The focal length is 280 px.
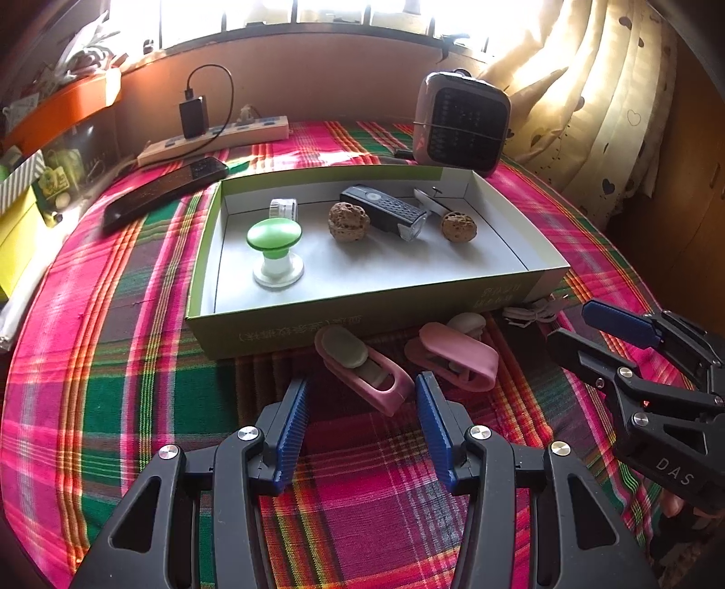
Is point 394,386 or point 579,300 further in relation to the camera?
point 579,300

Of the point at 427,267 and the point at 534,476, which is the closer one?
the point at 534,476

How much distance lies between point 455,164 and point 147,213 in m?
0.359

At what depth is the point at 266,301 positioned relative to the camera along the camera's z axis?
6.28 inches

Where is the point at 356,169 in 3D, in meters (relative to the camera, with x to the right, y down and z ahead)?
(-0.005, -0.119, 0.220)

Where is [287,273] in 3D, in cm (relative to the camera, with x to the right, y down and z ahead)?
(-4.7, -2.2, 17.1)

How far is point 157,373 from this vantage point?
0.406 feet

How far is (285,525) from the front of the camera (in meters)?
0.089

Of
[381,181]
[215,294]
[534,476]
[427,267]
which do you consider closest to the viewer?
[534,476]

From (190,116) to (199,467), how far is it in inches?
18.25

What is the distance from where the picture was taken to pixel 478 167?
30.0 centimetres

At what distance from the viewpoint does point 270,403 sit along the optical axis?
12.5 centimetres

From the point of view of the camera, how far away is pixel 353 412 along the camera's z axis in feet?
0.416

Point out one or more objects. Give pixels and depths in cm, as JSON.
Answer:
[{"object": "dark phone", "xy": [163, 190], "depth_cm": 22.8}, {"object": "green knob", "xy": [274, 235], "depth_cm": 15.1}, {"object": "shallow green-and-white box", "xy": [363, 312], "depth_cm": 13.2}, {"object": "small jar", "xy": [283, 210], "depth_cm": 18.3}, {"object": "power strip", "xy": [245, 136], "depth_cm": 33.6}, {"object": "black bike light", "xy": [384, 211], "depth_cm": 19.6}]

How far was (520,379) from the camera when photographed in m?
0.145

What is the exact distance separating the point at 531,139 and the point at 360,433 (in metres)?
0.739

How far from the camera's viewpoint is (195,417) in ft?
0.372

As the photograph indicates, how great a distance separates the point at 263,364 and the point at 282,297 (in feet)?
0.143
